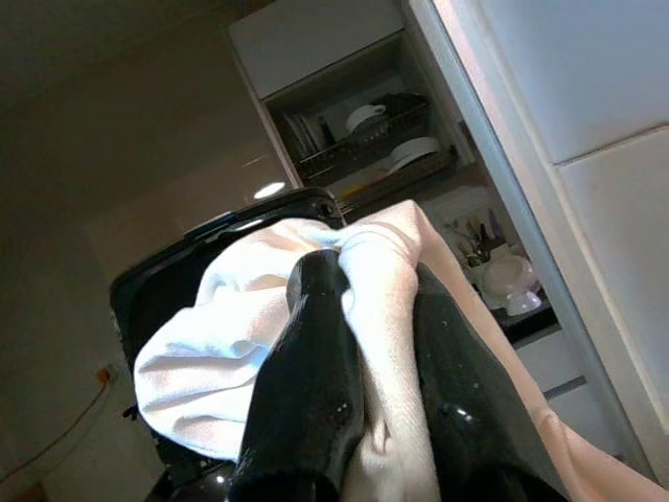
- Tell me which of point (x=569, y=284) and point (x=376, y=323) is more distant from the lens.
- point (x=569, y=284)
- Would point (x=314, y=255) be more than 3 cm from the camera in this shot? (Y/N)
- Y
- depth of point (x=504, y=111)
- approximately 28.8 cm
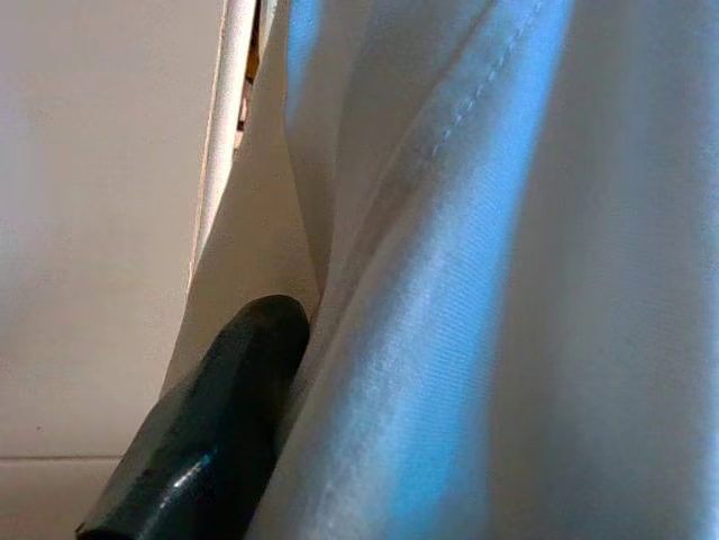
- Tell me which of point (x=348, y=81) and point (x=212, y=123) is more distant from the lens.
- point (x=212, y=123)
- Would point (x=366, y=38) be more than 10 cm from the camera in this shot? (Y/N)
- N
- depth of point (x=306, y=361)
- approximately 6.9 cm
